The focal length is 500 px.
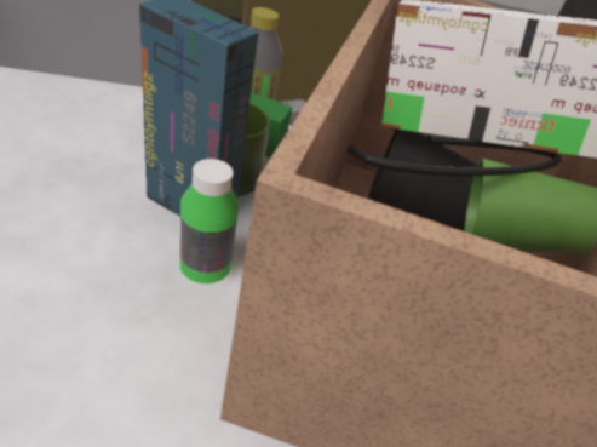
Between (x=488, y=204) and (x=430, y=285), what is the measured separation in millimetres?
166

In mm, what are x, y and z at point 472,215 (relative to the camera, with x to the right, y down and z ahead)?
(153, -7, 432)

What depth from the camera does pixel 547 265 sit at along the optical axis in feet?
0.693

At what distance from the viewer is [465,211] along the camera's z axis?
0.440 m

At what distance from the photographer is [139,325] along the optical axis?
0.410 m

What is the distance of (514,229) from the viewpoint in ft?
1.204

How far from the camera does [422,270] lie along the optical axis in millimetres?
221

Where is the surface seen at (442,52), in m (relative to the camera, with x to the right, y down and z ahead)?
(0.110, -0.130, 0.383)

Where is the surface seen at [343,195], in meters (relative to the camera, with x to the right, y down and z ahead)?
(0.020, -0.012, 0.221)

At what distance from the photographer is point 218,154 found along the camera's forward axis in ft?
1.432

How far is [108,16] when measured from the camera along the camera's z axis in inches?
88.02

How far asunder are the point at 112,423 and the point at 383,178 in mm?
283

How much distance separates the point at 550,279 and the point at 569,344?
42 mm

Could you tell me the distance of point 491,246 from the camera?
214 mm

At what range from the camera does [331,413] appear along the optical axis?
316 mm

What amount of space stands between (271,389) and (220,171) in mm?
174
